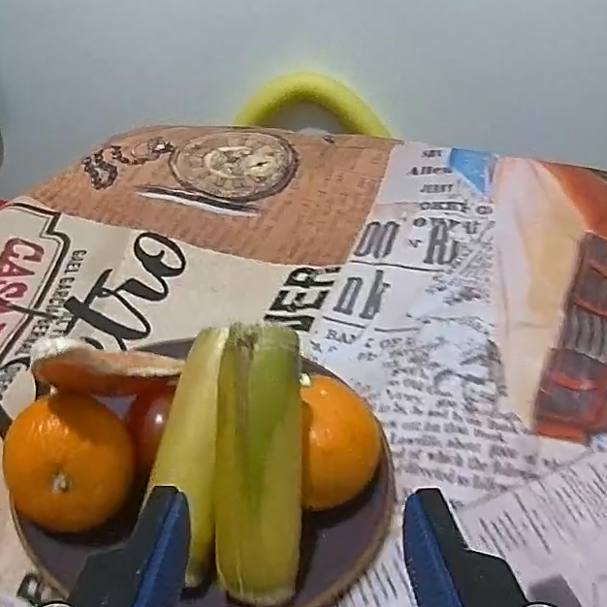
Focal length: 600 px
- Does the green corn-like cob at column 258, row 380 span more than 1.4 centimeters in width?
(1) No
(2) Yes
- 2
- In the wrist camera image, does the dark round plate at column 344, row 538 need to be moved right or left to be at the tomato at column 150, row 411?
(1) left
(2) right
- 1
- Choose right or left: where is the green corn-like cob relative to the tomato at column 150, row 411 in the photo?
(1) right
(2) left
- 1
